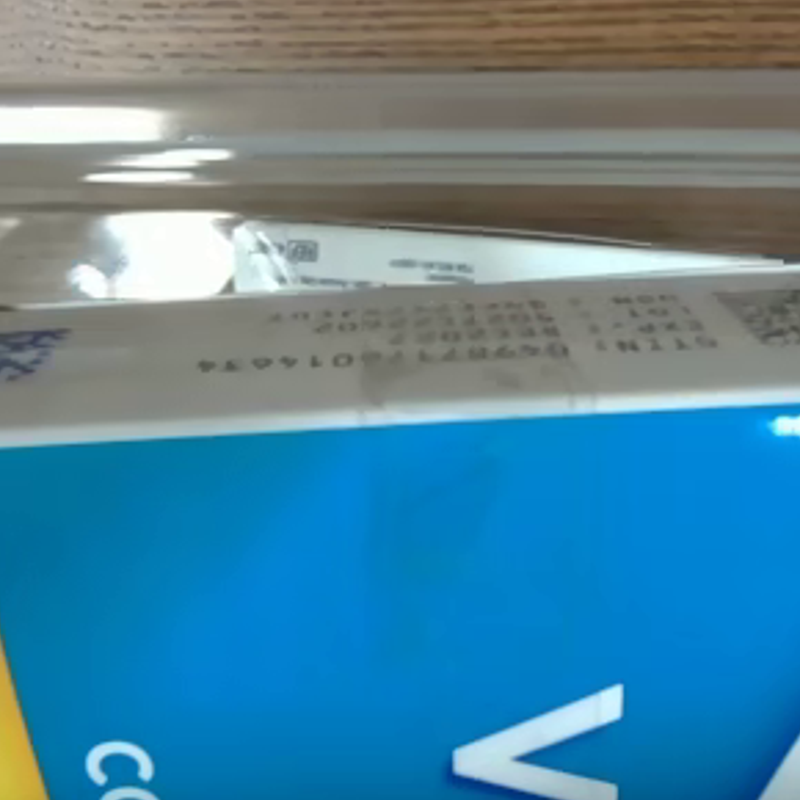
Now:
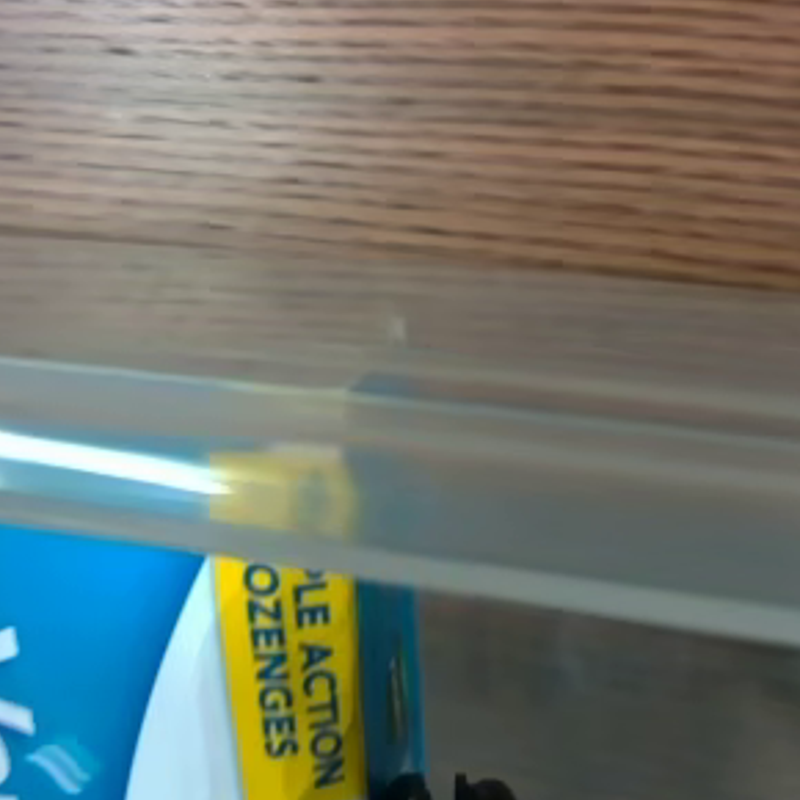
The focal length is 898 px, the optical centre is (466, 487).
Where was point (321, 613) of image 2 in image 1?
moved
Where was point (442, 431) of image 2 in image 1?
hidden
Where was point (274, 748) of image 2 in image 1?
moved
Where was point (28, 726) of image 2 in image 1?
moved
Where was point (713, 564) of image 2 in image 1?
out of view
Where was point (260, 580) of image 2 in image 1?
moved
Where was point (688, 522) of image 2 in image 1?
out of view
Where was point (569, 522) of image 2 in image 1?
hidden
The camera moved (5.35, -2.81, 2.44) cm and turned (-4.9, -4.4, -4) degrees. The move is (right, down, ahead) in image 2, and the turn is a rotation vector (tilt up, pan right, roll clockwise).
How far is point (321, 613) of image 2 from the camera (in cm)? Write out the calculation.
Match in image 1: it moved, so can't triangulate
Estimated depth: about 8.8 cm
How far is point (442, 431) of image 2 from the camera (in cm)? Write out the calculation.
Match in image 1: hidden, so can't triangulate
Estimated depth: about 14.3 cm
